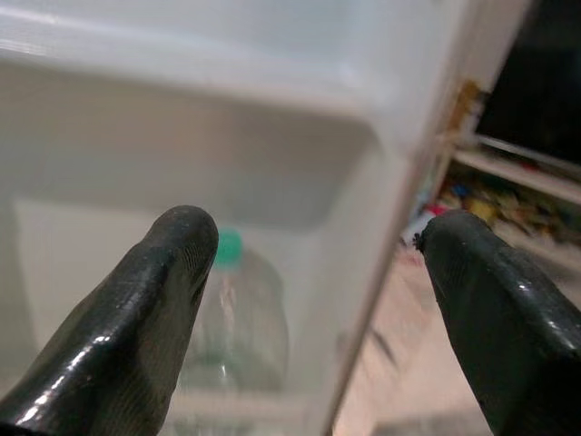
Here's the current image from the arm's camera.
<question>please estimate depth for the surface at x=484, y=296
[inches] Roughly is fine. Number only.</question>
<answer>3</answer>
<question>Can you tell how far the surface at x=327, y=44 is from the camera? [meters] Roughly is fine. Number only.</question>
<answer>0.21</answer>
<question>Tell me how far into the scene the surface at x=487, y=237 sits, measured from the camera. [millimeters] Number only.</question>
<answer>82</answer>
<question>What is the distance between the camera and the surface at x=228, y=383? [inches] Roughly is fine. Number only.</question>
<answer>13</answer>
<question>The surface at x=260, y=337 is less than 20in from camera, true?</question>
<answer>Yep.</answer>
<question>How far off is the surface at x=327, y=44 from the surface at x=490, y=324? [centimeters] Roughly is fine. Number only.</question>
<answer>19</answer>
